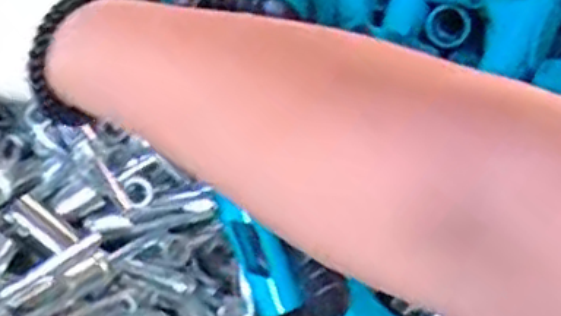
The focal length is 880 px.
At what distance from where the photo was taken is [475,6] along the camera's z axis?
0.612m

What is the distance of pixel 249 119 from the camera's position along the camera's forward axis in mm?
351

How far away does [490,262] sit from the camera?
0.281m

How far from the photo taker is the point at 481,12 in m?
0.621

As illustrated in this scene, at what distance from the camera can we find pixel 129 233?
524mm

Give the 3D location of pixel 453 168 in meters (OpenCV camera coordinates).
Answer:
(0.056, 0.003, 0.284)

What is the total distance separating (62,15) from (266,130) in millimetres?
143

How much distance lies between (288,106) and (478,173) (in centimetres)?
8.7

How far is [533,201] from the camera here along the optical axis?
274mm

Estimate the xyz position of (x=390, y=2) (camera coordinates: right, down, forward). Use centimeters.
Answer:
(8.2, -11.6, 65.0)

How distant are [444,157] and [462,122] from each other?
0.015 m

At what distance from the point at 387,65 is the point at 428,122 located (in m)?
0.042

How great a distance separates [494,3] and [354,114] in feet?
1.080

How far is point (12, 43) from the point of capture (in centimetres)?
46.7

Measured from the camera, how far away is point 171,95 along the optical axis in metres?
0.379

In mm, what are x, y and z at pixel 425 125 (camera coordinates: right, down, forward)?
(49, -11, 293)

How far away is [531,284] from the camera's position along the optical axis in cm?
26.9

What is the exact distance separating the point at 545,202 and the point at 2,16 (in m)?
0.316
